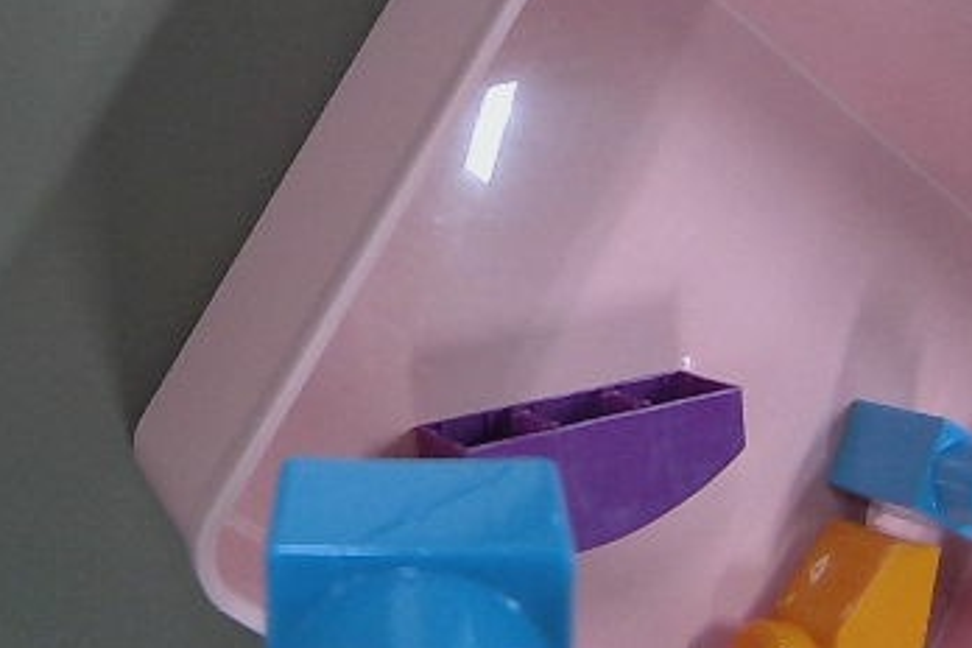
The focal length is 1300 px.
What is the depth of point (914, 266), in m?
0.466
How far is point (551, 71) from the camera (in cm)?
40.7
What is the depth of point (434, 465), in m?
0.156
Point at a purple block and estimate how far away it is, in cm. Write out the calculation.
Location: (638, 445)
Edges: (573, 395), (603, 543)
Span in the image = √((603 - 573)² + (543 - 395)²) = 151 px
True span ≈ 4.8 cm
Depth = focal length · true span / span in the image = 1300 · 4.8 / 151 = 41.3 cm
